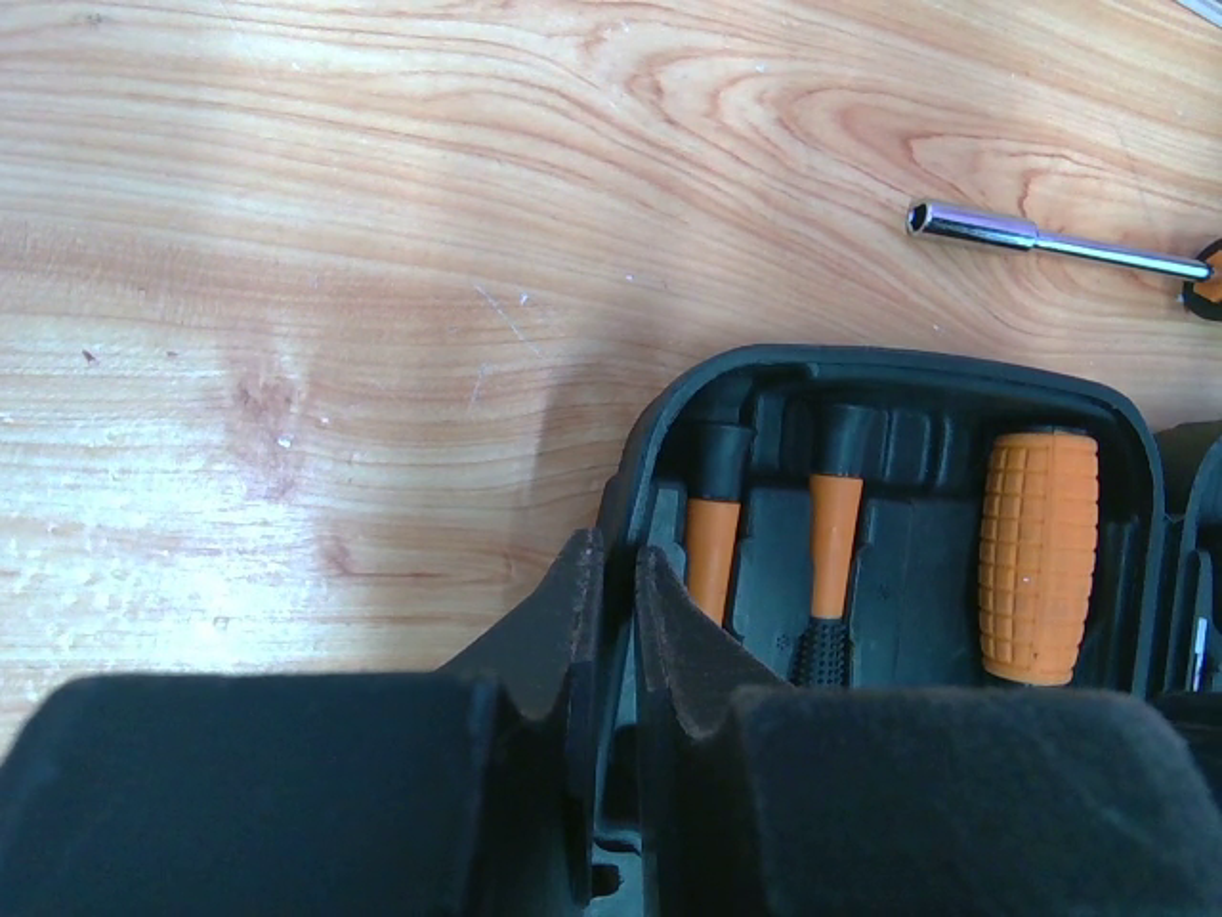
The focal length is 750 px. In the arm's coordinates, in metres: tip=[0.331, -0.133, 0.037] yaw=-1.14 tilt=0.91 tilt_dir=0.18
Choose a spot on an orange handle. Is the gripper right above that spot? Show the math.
Orange handle: pixel (833, 495)
Going straight down, the gripper lands at: (586, 543)
Gap right in the picture ≈ 0.049 m
Gap up in the picture ≈ 0.013 m
Picture right, in the arm's axes = (cos(yaw), sin(yaw)) = (cos(-1.14), sin(-1.14)) = (0.418, -0.909)
Picture up, in the arm's axes = (-sin(yaw), cos(yaw)) = (0.909, 0.418)
Move = gap right × picture right + gap up × picture up = 0.049 × (0.418, -0.909) + 0.013 × (0.909, 0.418) = (0.032, -0.039) m
Target = tip + move = (0.331, -0.133) + (0.032, -0.039) = (0.363, -0.172) m
Length of the move = √(0.032² + (-0.039)²) = 0.050 m
Lined up (within 0.02 m)? 0.050 ≥ 0.02, so no
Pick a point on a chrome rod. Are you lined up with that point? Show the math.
Chrome rod: pixel (948, 220)
Going straight down, the gripper lands at: (586, 543)
Gap right in the picture ≈ 0.091 m
Gap up in the picture ≈ 0.084 m
Picture right, in the arm's axes = (cos(yaw), sin(yaw)) = (cos(-1.14), sin(-1.14)) = (0.418, -0.909)
Picture up, in the arm's axes = (-sin(yaw), cos(yaw)) = (0.909, 0.418)
Move = gap right × picture right + gap up × picture up = 0.091 × (0.418, -0.909) + 0.084 × (0.909, 0.418) = (0.114, -0.048) m
Target = tip + move = (0.331, -0.133) + (0.114, -0.048) = (0.445, -0.181) m
Length of the move = √(0.114² + (-0.048)²) = 0.124 m
Lined up (within 0.02 m)? 0.124 ≥ 0.02, so no
